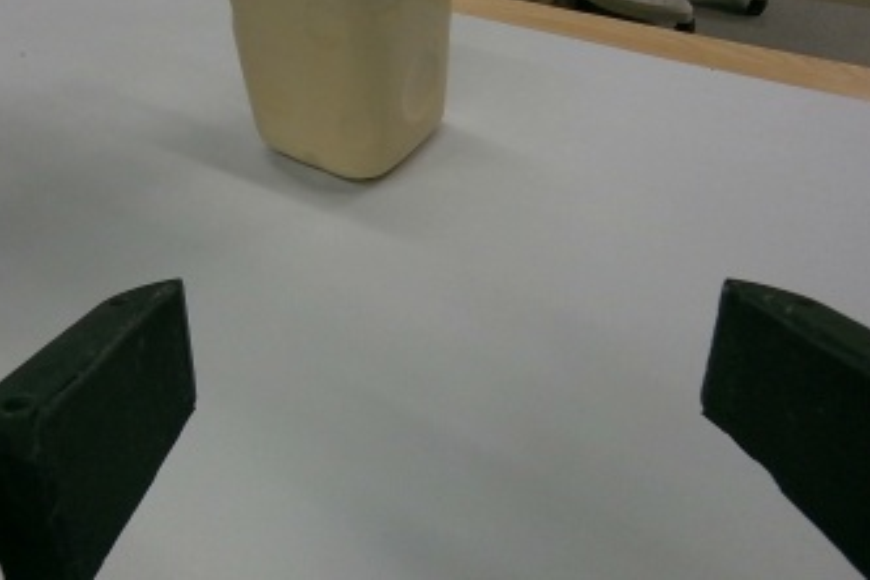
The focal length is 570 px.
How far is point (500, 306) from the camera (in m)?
0.224
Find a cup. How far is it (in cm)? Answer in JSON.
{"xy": [343, 53], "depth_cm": 22.4}
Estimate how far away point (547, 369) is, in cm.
20.3
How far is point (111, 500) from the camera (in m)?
0.070
